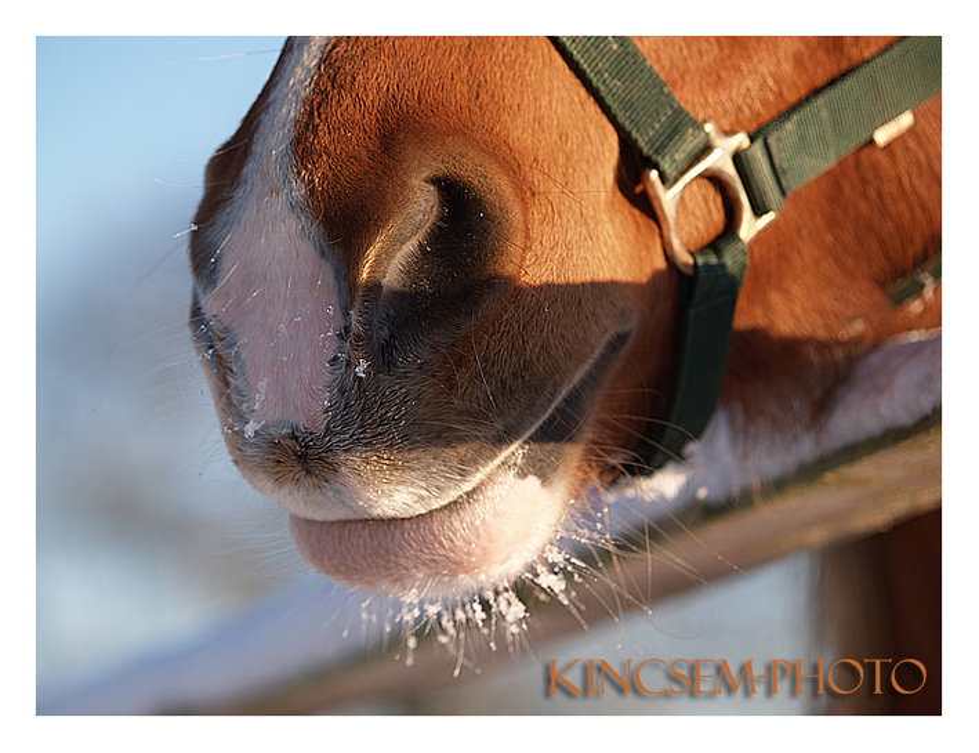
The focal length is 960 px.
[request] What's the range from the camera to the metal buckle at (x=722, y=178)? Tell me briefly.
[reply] Close to 377 mm.
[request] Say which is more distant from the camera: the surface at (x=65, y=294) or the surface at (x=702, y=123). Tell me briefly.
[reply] The surface at (x=65, y=294) is further.
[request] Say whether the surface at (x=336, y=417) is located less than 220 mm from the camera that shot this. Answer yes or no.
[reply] No.
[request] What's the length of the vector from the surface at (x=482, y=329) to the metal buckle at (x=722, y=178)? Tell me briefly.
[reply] About 129 mm apart.
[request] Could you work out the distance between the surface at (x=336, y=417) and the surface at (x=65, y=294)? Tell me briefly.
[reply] approx 248 mm
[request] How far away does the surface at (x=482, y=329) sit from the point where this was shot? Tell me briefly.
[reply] It's roughly 315 mm from the lens.
